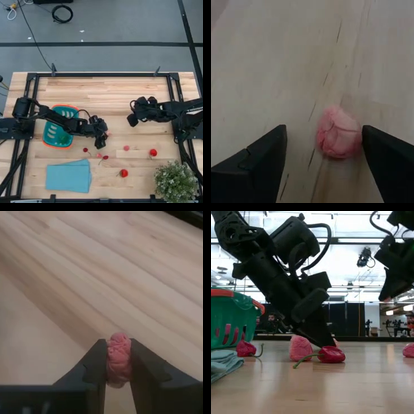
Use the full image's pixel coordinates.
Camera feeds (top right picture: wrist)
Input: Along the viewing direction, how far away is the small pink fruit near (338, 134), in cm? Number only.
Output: 10.0
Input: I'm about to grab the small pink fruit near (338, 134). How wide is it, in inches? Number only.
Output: 1.0
